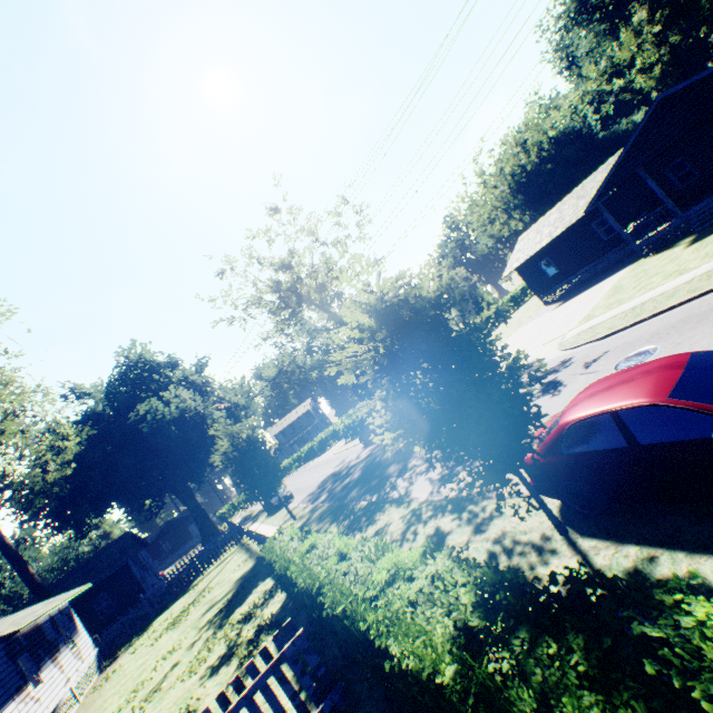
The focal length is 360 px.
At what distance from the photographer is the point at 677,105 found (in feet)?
57.4

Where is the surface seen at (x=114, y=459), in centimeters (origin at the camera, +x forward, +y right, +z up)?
(3634, -2470, -1051)

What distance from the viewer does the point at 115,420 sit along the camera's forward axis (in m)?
40.2

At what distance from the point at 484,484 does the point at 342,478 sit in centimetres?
2002

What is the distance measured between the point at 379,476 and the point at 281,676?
494 inches

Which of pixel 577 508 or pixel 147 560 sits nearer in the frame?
pixel 577 508

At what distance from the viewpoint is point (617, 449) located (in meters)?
4.92

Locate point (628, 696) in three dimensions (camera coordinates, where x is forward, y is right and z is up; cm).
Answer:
(189, 145, -181)

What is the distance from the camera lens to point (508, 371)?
17.5 ft

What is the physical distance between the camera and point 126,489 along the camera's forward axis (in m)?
37.1

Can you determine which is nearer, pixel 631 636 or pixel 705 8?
pixel 631 636

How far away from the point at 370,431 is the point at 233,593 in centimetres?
1542

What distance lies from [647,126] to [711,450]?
74.0ft

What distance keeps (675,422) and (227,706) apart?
7.17 meters

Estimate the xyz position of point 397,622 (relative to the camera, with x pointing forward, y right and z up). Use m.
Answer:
(3.74, 0.43, -2.79)

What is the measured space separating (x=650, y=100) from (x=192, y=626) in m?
75.3

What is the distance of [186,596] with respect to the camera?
24.0 m

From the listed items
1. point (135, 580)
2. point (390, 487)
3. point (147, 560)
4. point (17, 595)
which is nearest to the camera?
point (390, 487)

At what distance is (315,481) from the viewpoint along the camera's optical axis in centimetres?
3147

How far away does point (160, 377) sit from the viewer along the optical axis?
158 feet

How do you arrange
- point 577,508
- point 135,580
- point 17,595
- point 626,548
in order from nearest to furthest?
point 626,548
point 577,508
point 135,580
point 17,595

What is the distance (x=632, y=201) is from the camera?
24453mm

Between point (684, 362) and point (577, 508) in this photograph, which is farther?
point (577, 508)
